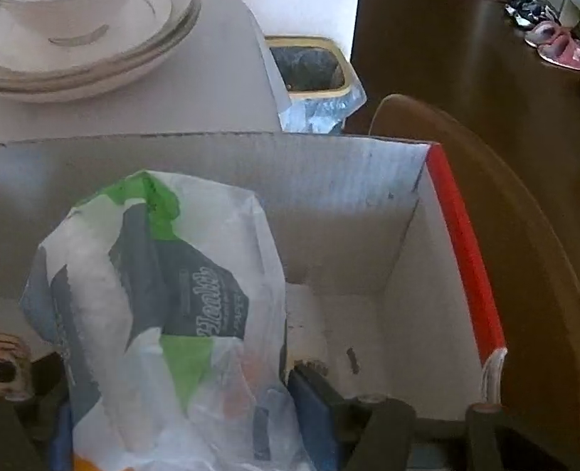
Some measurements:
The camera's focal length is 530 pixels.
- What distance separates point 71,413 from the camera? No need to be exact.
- 10 cm
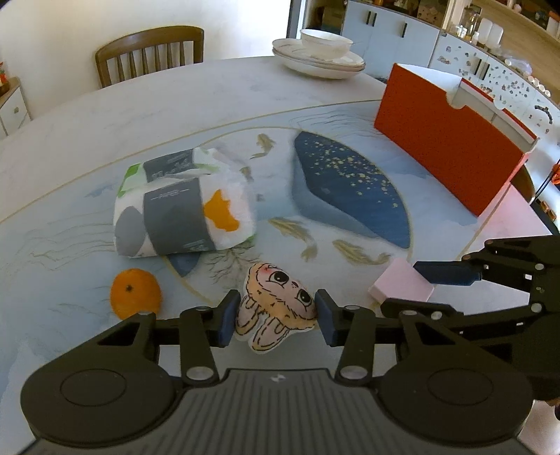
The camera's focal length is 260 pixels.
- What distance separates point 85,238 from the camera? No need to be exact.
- 17 cm
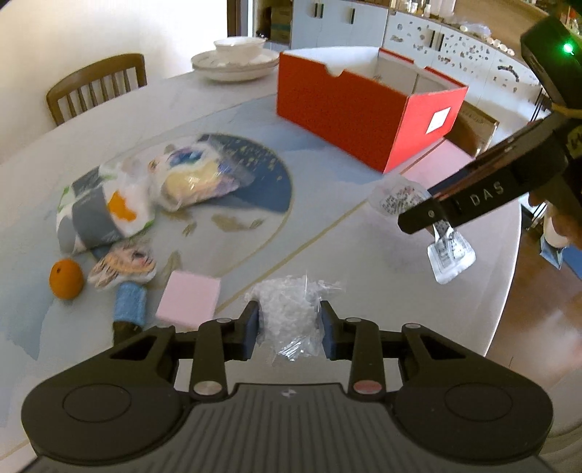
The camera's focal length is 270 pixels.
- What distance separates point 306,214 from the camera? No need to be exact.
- 26 cm
